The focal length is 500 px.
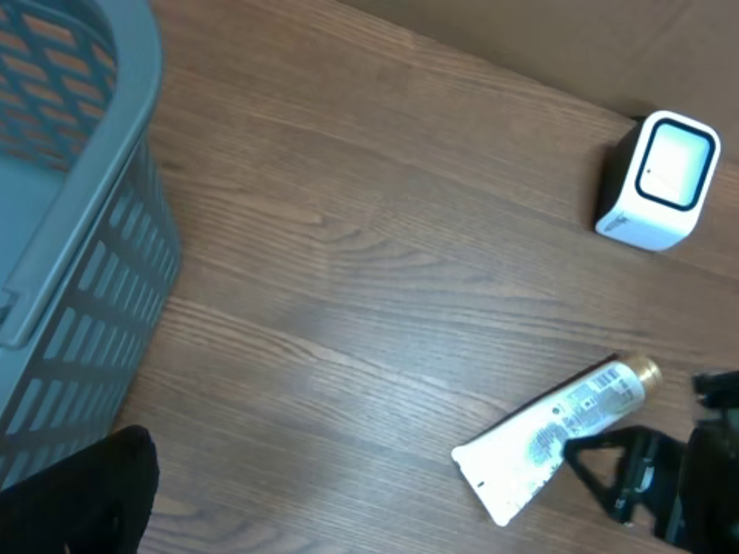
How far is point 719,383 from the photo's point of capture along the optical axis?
0.348m

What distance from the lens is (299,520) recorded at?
43.9cm

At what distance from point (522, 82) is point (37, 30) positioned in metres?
0.469

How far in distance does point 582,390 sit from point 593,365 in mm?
41

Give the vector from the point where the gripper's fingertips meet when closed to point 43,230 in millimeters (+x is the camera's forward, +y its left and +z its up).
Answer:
(112, 135, 53)

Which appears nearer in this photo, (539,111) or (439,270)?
(439,270)

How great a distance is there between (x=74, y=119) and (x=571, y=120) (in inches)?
19.43

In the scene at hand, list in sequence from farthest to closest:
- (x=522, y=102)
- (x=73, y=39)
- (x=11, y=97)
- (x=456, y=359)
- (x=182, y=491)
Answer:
(x=522, y=102), (x=456, y=359), (x=182, y=491), (x=11, y=97), (x=73, y=39)

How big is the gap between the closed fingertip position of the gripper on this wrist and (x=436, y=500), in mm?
402

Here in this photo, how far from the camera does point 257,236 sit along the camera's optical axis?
0.496 meters

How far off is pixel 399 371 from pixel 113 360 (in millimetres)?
240

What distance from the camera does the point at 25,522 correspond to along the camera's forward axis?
0.068m

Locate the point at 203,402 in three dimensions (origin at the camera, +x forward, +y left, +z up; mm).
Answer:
(455, 146, -111)

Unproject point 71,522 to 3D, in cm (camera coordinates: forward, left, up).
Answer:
(7.6, 4.3, -3.6)

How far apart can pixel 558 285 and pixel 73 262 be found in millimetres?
443

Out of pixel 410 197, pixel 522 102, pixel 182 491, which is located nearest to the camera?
pixel 182 491

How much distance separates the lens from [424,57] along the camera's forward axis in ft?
1.859

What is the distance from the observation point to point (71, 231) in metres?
0.208

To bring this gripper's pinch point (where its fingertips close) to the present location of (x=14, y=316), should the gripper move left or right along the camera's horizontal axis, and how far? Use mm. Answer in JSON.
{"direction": "left", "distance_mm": 139}

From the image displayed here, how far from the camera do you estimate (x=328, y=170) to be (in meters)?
0.521

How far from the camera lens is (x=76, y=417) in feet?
1.064

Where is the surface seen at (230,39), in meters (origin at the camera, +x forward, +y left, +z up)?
(0.544, 0.147, 0.253)

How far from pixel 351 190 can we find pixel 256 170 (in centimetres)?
9.7

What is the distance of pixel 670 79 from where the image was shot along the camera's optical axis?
1.685 ft

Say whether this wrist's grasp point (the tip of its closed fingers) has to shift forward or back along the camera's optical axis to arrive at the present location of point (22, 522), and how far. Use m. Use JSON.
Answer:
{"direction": "back", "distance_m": 0.028}

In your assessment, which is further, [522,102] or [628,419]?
[522,102]

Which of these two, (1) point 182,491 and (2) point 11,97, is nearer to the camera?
(2) point 11,97
